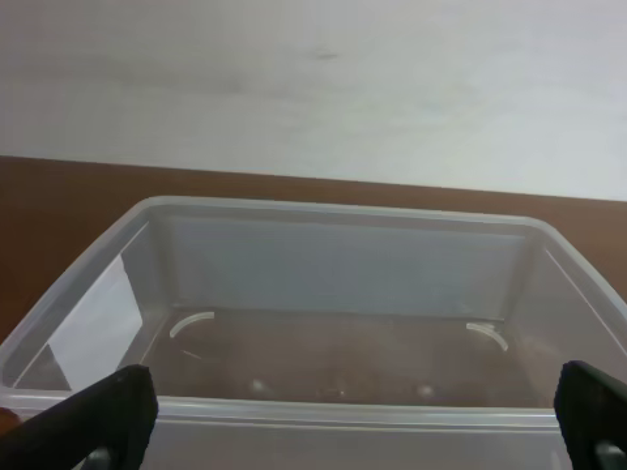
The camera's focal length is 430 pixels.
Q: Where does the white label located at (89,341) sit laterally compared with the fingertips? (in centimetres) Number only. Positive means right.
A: -15.0
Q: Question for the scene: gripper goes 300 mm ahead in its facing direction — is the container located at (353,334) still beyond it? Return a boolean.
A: False
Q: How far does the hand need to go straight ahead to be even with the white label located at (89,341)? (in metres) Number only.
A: 0.114
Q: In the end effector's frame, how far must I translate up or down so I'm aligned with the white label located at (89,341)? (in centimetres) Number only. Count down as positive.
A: 8.4
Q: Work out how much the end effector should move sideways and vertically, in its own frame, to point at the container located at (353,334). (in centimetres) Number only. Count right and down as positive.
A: -0.5, 15.8
